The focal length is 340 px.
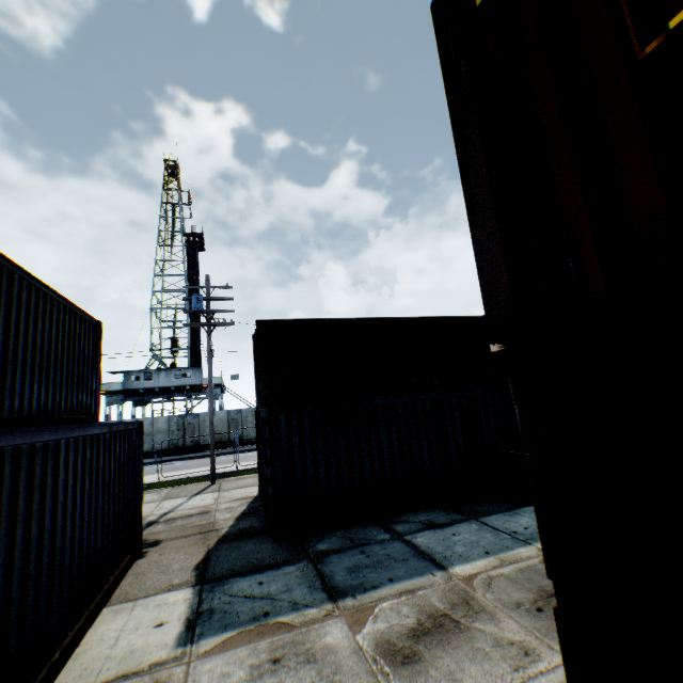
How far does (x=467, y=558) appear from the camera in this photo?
6.11 metres

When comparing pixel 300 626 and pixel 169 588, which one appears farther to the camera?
pixel 169 588

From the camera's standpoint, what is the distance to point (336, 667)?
3883mm

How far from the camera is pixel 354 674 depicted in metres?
3.75

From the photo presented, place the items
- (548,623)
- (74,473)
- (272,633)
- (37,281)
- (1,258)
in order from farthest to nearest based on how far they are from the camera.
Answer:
(37,281), (1,258), (74,473), (272,633), (548,623)

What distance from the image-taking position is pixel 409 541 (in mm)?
7082

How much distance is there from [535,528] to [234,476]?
13.7 metres

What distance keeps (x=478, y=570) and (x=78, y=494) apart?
20.9 feet

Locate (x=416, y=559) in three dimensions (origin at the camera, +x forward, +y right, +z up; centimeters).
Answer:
(626, 138, -400)

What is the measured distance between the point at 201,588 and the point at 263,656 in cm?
241

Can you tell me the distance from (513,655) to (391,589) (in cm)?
198

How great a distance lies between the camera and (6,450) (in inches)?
137

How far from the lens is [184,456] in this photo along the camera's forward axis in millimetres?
28156

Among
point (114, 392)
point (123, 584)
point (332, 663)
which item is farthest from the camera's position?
point (114, 392)

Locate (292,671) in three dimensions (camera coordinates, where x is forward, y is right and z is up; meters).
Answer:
(3.88, -0.55, -3.76)

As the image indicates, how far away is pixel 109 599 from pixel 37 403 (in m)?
3.89

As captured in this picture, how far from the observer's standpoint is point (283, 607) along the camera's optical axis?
516cm

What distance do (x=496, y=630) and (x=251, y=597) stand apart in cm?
368

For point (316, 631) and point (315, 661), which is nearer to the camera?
point (315, 661)

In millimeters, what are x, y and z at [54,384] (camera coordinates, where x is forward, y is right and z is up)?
(7453, -6254, -943)

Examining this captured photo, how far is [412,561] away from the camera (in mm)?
6195

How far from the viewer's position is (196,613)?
17.2 feet

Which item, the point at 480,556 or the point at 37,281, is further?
the point at 37,281
